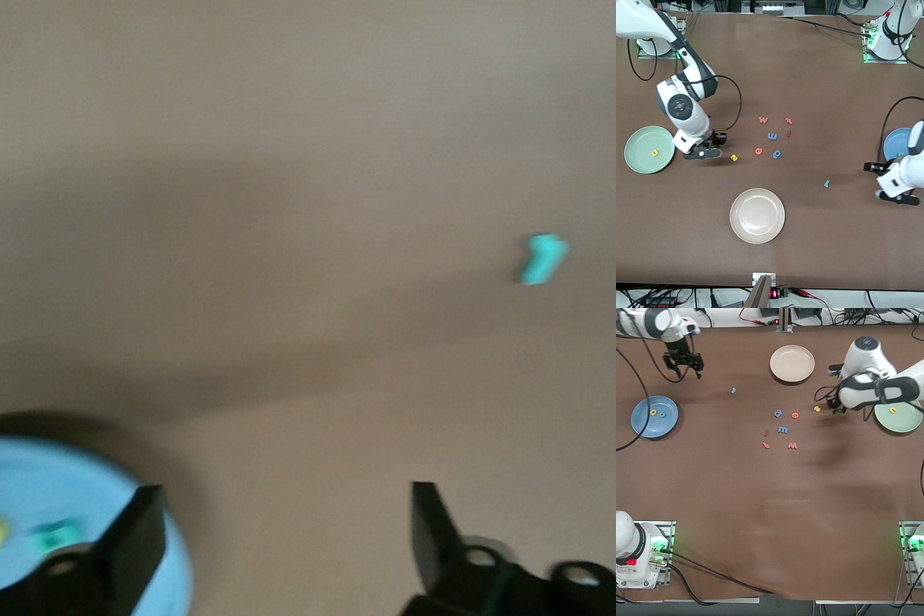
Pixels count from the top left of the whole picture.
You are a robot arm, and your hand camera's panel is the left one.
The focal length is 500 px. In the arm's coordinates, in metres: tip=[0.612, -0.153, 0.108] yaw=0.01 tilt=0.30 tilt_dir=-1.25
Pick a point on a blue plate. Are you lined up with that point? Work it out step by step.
Blue plate: pixel (23, 482)
Where the gripper would land: (281, 350)
Error right in the image ≈ -0.149 m
Error up in the image ≈ -0.070 m
Image right, in the arm's axes = (cos(yaw), sin(yaw)) = (cos(0.01), sin(0.01)) = (1.000, 0.010)
Image up, in the arm's axes = (-sin(yaw), cos(yaw)) = (-0.010, 1.000)
Move = error right · image right + error up · image up = -0.149 · (1.000, 0.010) + (-0.070) · (-0.010, 1.000) = (-0.148, -0.071) m
Target = tip + move = (0.612, -0.153) + (-0.148, -0.071) = (0.464, -0.224) m
Length of the move = √((-0.148)² + (-0.071)²) = 0.164 m
Lined up (within 0.02 m)? 0.164 ≥ 0.02, so no
